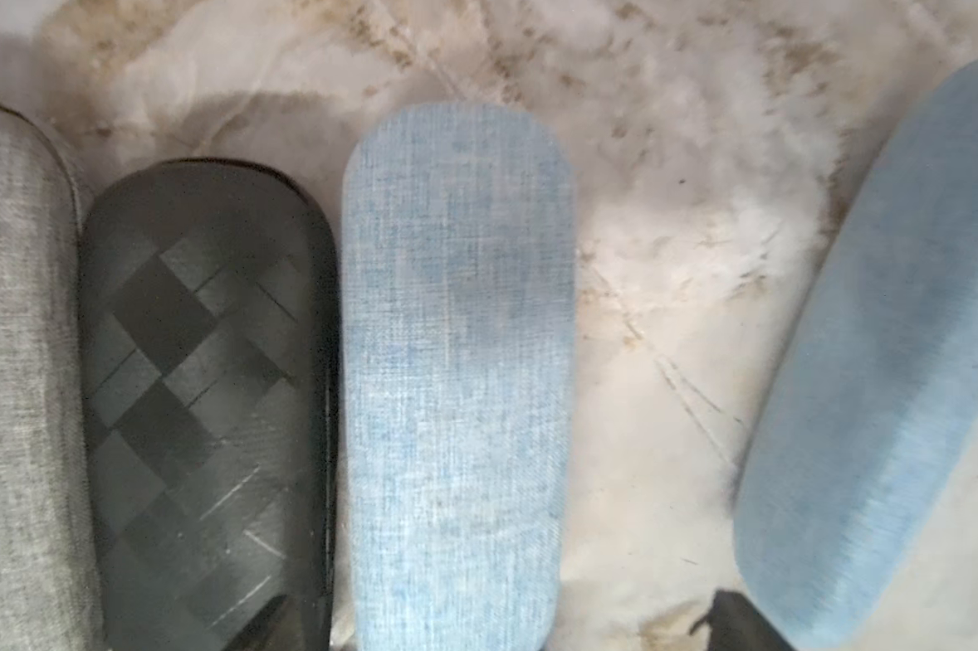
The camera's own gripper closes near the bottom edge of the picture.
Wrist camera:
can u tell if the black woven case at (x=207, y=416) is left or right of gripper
That's left.
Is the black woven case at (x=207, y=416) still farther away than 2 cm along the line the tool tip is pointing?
yes
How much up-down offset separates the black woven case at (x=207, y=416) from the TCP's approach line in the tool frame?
You need 0.6 cm up.
